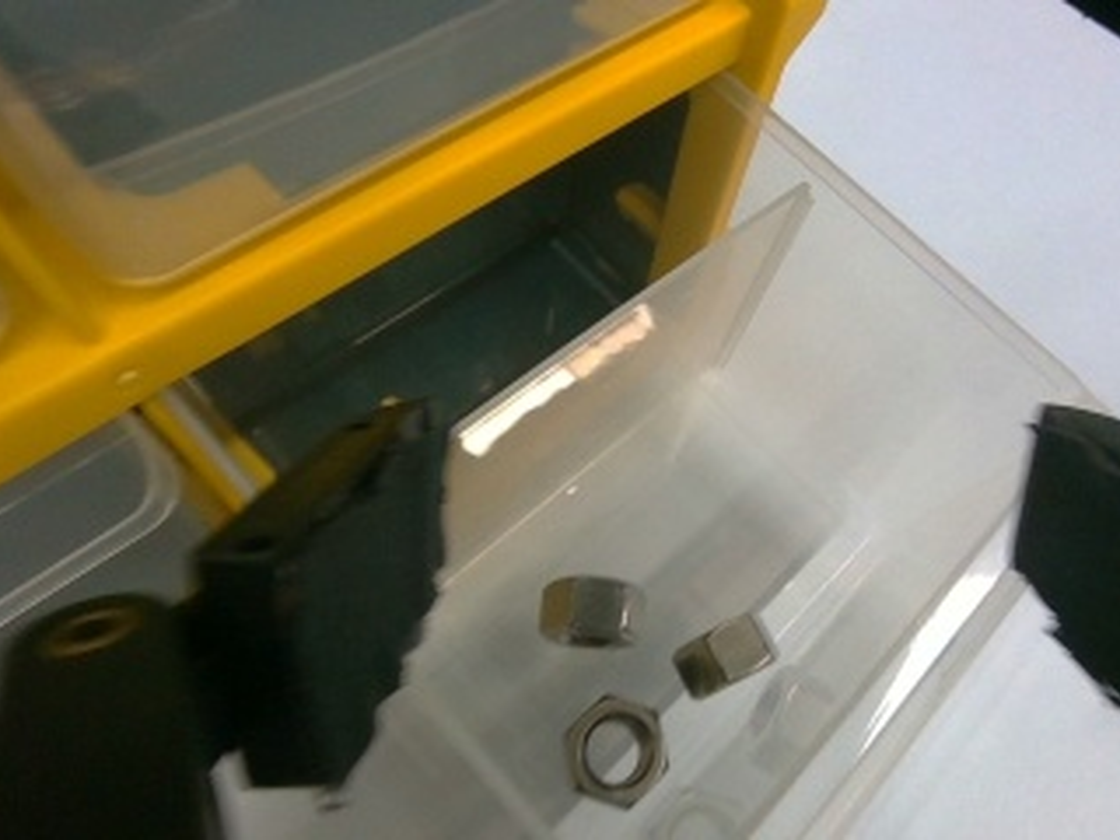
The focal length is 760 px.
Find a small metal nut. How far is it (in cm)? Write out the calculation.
Position in the image: (729, 652)
Opposite edges: (709, 630), (738, 682)
Size in pixels = √((738 - 709)² + (682 - 630)²) = 60 px
Actual size ≈ 1.2 cm
Distance = focal length × actual size / size in pixels = 760 × 1.2 / 60 = 15.2 cm
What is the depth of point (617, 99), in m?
0.13
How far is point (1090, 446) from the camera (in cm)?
8.5
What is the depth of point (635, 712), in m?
0.16
